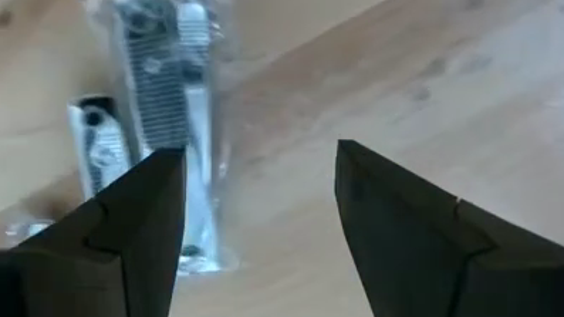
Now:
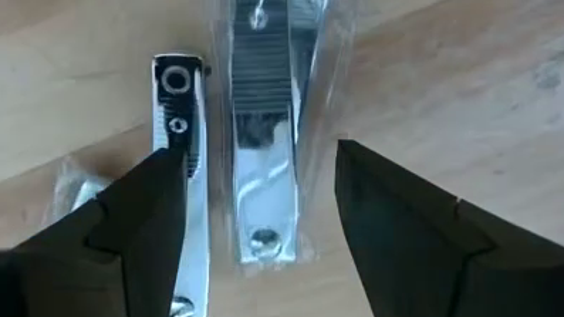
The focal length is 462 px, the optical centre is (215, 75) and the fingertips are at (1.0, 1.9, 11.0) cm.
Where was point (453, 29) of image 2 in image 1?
[332, 61]
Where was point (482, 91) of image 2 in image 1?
[367, 109]
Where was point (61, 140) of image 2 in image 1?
[7, 190]
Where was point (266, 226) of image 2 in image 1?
[190, 242]
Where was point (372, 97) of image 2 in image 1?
[277, 123]
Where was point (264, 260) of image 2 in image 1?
[191, 273]
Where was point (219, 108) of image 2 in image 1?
[132, 144]
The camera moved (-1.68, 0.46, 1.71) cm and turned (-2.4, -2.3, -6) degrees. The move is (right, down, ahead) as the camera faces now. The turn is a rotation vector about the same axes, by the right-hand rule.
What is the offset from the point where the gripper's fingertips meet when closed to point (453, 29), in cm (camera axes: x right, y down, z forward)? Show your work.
Same point in image 1: (332, 61)
Lens distortion: small
Corrected for the turn = (332, 61) rotated by (2.4, 2.3, 6) degrees = (354, 55)
Shift in x = 354 − 453 = -99 px
Pixels from centre = 354 − 215 = 139 px
Depth = (focal length × move right − pixels from centre × move ahead) / shift = (462 × (-1.68) − 139 × 1.71) / (-99) = (-776.16 − 237.69) / (-99) = -1013.85 / (-99) = 10.2 cm
Right of the camera = (x − centre x) × depth / focal length = (453 − 215) × 10.2 / 462 = 5.3 cm
Down from the camera = (y − centre y) × depth / focal length = (29 − 75) × 10.2 / 462 = -1.0 cm
From the fingertips = (right, down, depth) − fingertips = (5.3, -1.0, 10.2) − (1.0, 1.9, 11.0) = (4.3, -2.9, -0.8) cm
Is that point where the fingertips would close? no
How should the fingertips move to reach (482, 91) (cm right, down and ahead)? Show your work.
Same point in image 1: (367, 109)
Lens distortion: small
Corrected for the turn = (367, 109) rotated by (2.4, 2.3, 6) degrees = (384, 107)
Shift in x = 384 − 482 = -98 px
Pixels from centre = 384 − 215 = 169 px
Depth = (focal length × move right − pixels from centre × move ahead) / shift = (462 × (-1.68) − 169 × 1.71) / (-98) = (-776.16 − 288.99) / (-98) = -1065.15 / (-98) = 10.9 cm
Right of the camera = (x − centre x) × depth / focal length = (482 − 215) × 10.9 / 462 = 6.3 cm
Down from the camera = (y − centre y) × depth / focal length = (91 − 75) × 10.9 / 462 = 0.4 cm
From the fingertips = (right, down, depth) − fingertips = (6.3, 0.4, 10.9) − (1.0, 1.9, 11.0) = (5.3, -1.5, -0.1) cm
Is that point where the fingertips would close? no
